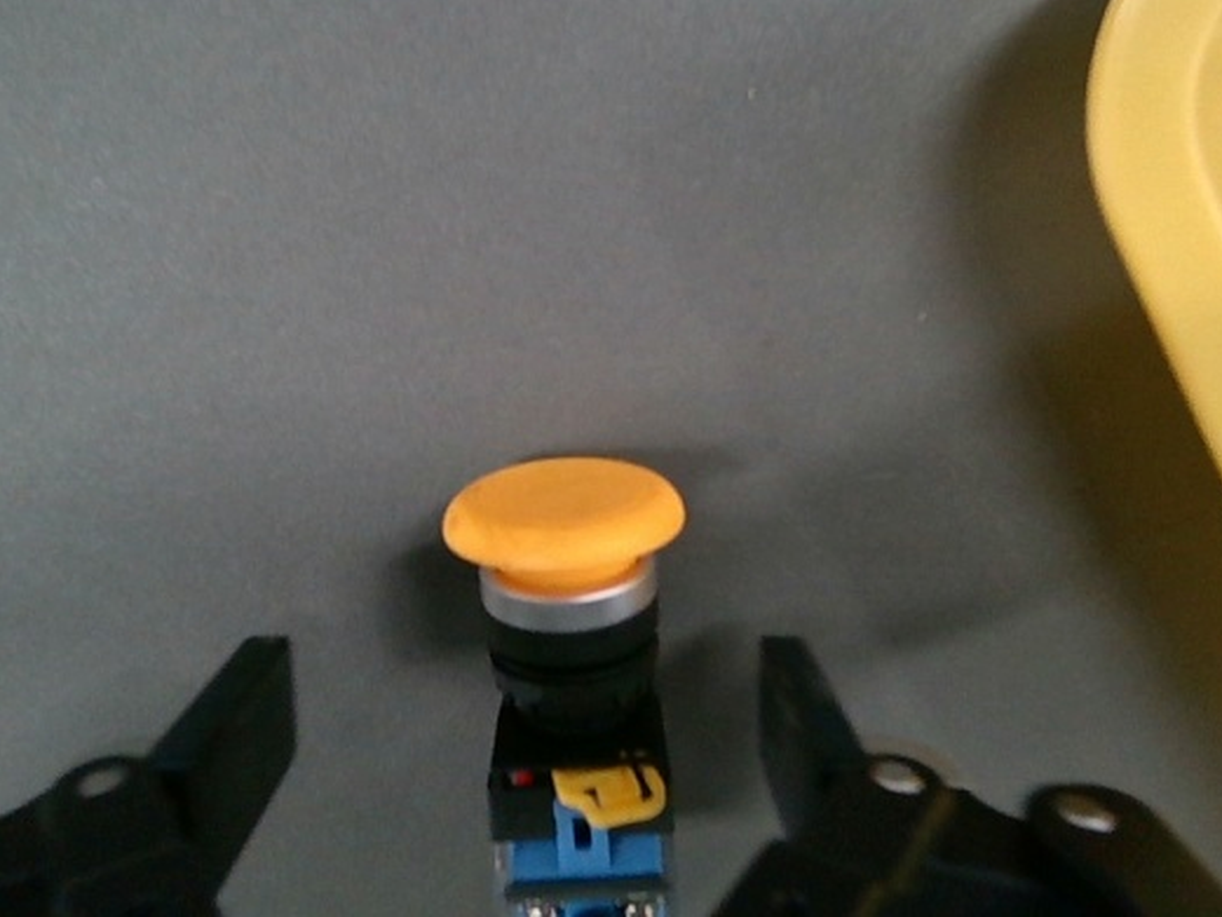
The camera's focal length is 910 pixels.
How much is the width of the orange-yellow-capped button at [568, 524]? Around 3.9cm.
